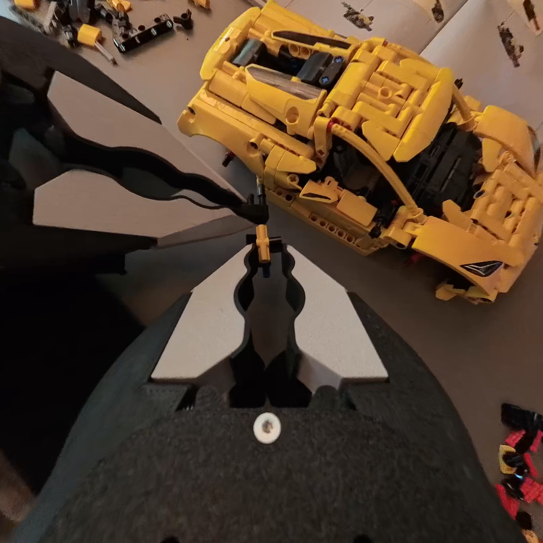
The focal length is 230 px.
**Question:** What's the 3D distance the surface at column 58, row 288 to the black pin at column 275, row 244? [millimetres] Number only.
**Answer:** 151

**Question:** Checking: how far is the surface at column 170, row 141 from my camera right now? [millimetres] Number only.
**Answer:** 116

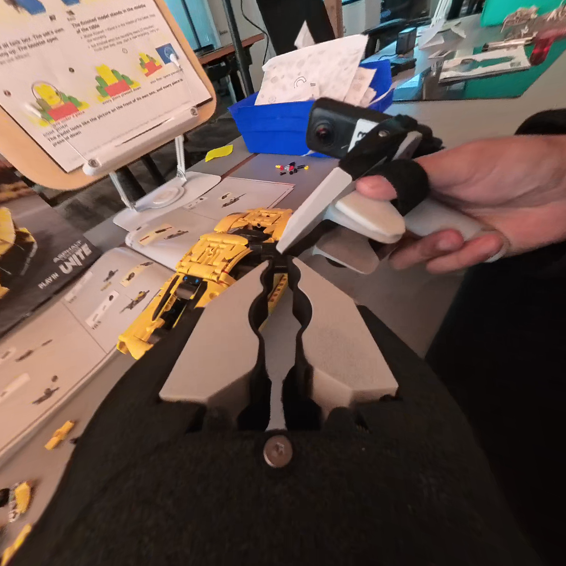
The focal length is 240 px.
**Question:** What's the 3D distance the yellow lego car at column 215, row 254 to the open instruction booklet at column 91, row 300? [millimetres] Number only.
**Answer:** 236

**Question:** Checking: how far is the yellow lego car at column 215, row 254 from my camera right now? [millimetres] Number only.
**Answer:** 254

